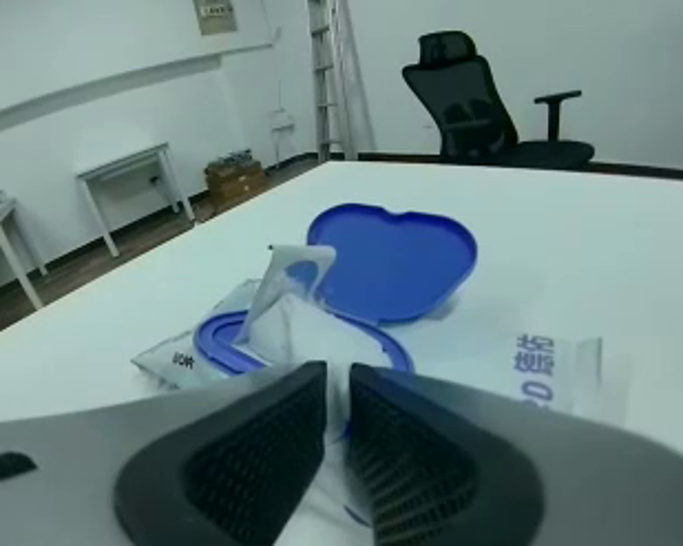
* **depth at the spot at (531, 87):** 1.86 m
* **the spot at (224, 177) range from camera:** 3.11 m
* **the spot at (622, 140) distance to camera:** 1.66 m
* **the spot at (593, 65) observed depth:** 1.52 m
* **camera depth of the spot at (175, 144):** 2.91 m
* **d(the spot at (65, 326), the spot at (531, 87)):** 2.57 m
